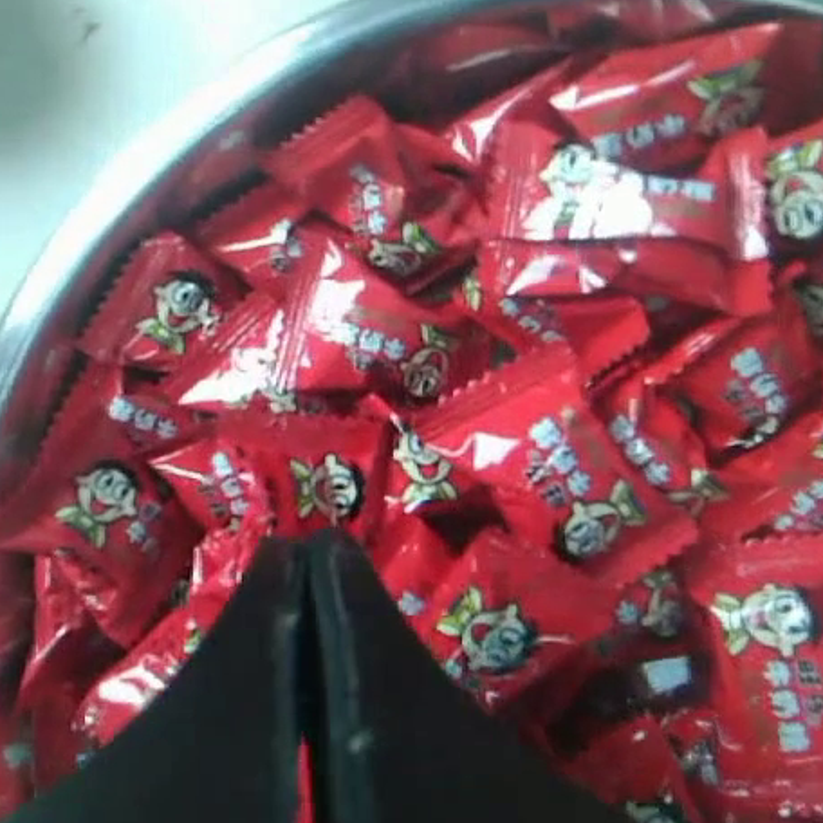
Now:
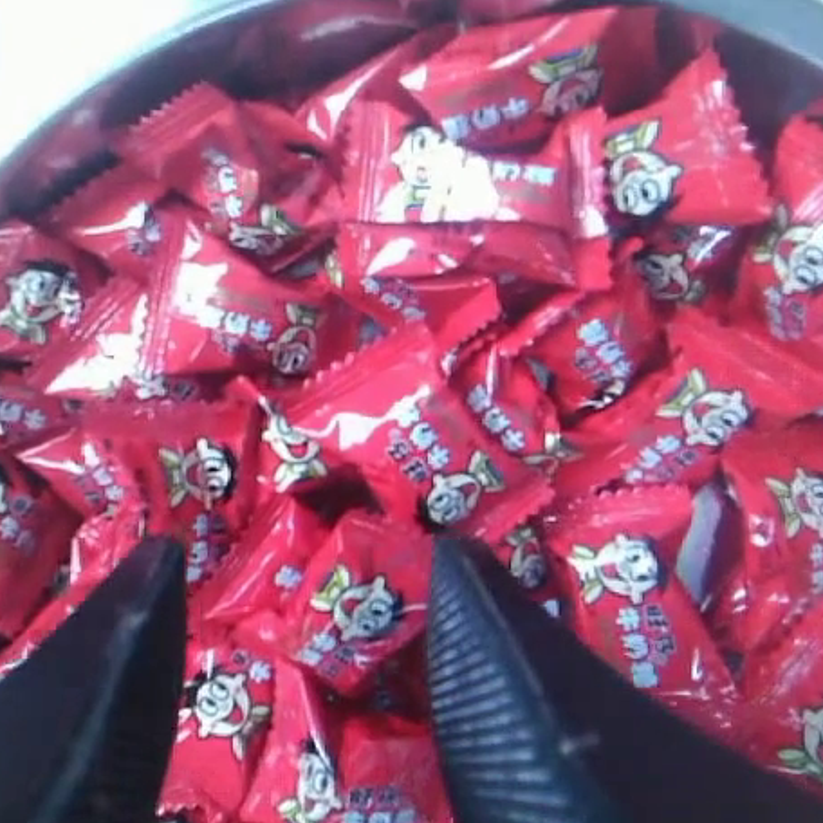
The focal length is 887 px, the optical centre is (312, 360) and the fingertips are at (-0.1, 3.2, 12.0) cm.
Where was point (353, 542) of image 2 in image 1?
[487, 563]
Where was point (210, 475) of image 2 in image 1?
[336, 492]
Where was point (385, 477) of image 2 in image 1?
[521, 500]
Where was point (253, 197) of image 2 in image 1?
[397, 214]
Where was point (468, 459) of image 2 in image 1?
[610, 488]
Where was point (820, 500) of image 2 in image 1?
out of view
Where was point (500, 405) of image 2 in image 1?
[644, 436]
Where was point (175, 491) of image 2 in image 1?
[304, 503]
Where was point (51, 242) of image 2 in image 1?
[197, 255]
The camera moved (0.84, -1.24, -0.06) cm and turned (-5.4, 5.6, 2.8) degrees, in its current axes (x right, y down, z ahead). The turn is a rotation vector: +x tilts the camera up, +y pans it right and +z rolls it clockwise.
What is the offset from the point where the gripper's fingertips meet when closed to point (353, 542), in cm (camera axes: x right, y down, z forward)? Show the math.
In image 1: (487, 563)
Lens distortion: small
Without the rotation = (487, 563) rotated by (5.4, -5.6, -2.8) degrees = (404, 468)
Parallax in y = 468 − 542 = -74 px
Pixels from centre = 468 − 360 = 108 px
Depth = (focal length × move down − pixels from centre × move ahead) / parallax = (887 × (-1.24) − 108 × (-0.06)) / (-74) = (-1099.88 − (-6.48)) / (-74) = -1093.4 / (-74) = 14.8 cm
Right of the camera = (x − centre x) × depth / focal length = (353 − 312) × 14.8 / 887 = 0.7 cm
Down from the camera = (y − centre y) × depth / focal length = (542 − 360) × 14.8 / 887 = 3.0 cm
From the fingertips = (right, down, depth) − fingertips = (0.7, 3.0, 14.8) − (-0.1, 3.2, 12.0) = (0.8, -0.2, 2.8) cm
If I closed now, would that point be between the fingertips? no
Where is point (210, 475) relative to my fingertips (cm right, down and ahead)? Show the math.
In image 1: (336, 492)
Lens distortion: small
Without the rotation = (336, 492) rotated by (5.4, -5.6, -2.8) degrees = (254, 408)
Parallax in y = 408 − 475 = -67 px
Pixels from centre = 408 − 360 = 48 px
Depth = (focal length × move down − pixels from centre × move ahead) / parallax = (887 × (-1.24) − 48 × (-0.06)) / (-67) = (-1099.88 − (-2.88)) / (-67) = -1097 / (-67) = 16.4 cm
Right of the camera = (x − centre x) × depth / focal length = (210 − 312) × 16.4 / 887 = -1.9 cm
Down from the camera = (y − centre y) × depth / focal length = (475 − 360) × 16.4 / 887 = 2.1 cm
From the fingertips = (right, down, depth) − fingertips = (-1.9, 2.1, 16.4) − (-0.1, 3.2, 12.0) = (-1.8, -1.1, 4.4) cm
If I closed now, would that point be between the fingertips? no
